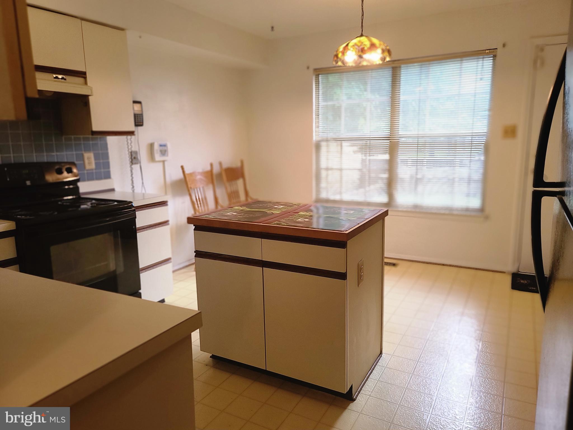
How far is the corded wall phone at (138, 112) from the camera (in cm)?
365.1
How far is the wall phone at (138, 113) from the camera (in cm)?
365.1
